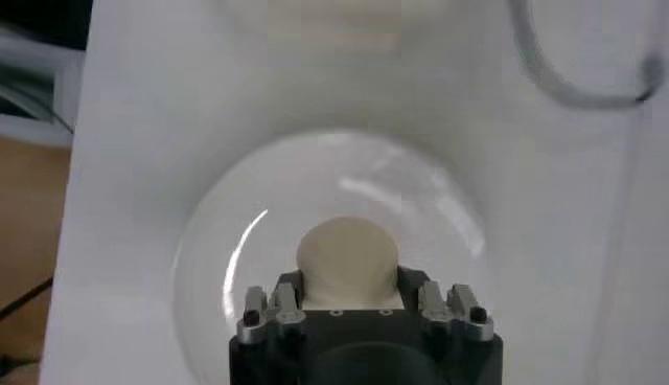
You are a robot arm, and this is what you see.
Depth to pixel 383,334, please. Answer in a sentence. The z-distance from the camera to pixel 383,334 is 14.8 cm.
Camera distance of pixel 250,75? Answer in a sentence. Pixel 250,75 lies at roughly 33.3 cm from the camera.
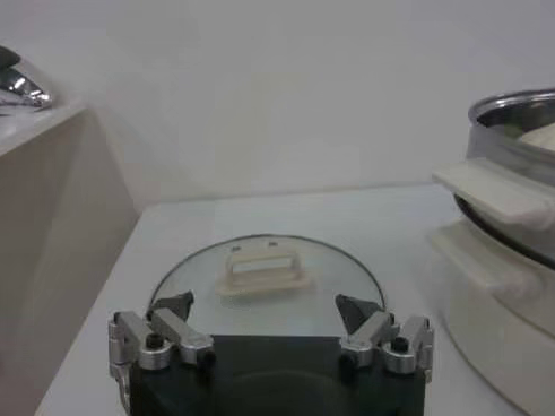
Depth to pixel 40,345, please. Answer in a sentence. The z-distance from the camera to pixel 40,345 is 86.2 cm.
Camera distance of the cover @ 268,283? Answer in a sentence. The cover @ 268,283 lies at roughly 42.5 cm from the camera.
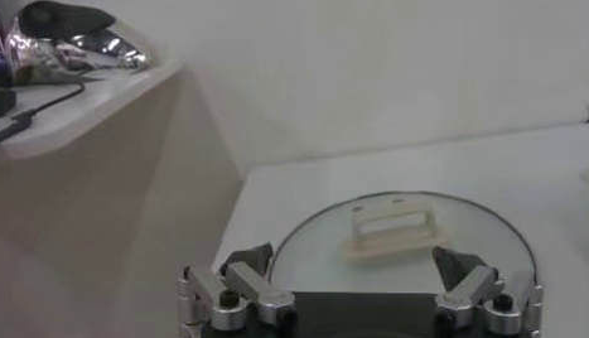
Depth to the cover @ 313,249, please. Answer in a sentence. The z-distance from the camera to the cover @ 313,249 is 49.6 cm.
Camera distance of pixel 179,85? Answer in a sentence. Pixel 179,85 lies at roughly 69.6 cm from the camera.
